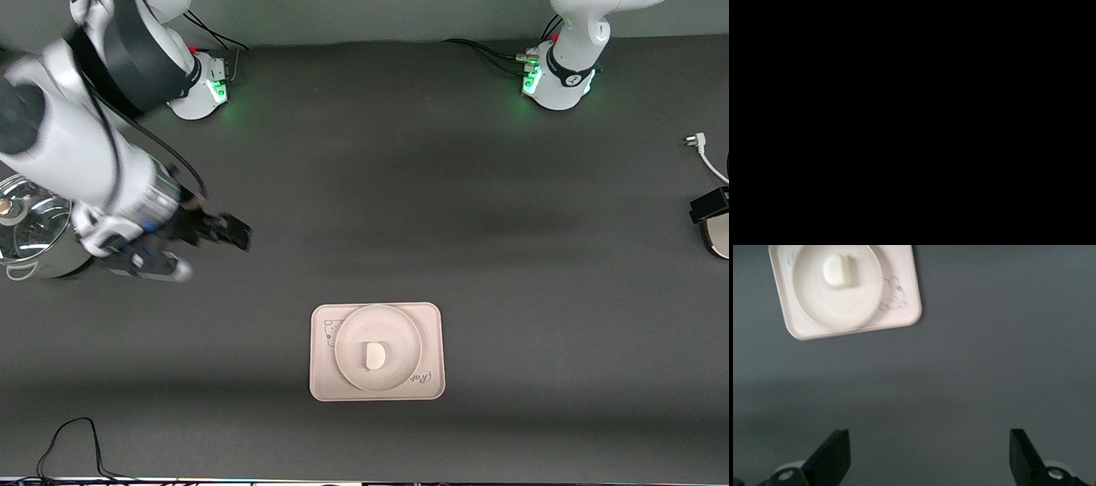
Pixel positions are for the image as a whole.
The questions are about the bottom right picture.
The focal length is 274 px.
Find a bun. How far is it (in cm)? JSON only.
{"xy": [842, 269], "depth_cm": 51.3}
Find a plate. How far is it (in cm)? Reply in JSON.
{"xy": [866, 310], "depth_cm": 55.8}
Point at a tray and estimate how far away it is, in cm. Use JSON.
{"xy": [909, 250], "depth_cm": 51.8}
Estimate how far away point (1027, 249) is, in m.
0.492
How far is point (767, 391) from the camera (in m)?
0.635
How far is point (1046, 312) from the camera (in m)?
0.507
